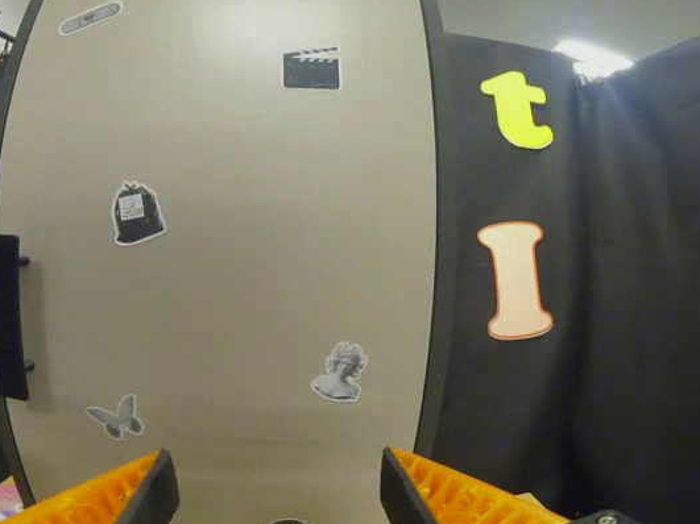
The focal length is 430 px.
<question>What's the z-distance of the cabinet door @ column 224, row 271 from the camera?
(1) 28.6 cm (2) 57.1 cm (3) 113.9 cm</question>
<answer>1</answer>
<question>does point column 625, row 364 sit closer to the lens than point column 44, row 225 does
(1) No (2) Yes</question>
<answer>1</answer>
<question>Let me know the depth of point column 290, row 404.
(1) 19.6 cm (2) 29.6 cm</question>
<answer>2</answer>
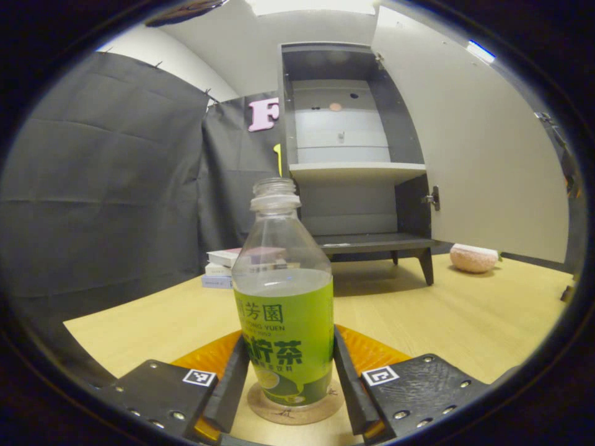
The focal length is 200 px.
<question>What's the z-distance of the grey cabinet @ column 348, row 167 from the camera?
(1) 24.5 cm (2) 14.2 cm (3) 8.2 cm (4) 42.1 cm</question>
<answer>4</answer>
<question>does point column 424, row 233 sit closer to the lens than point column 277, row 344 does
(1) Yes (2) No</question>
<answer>2</answer>
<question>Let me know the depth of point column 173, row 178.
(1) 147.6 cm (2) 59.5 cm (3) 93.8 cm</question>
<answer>3</answer>
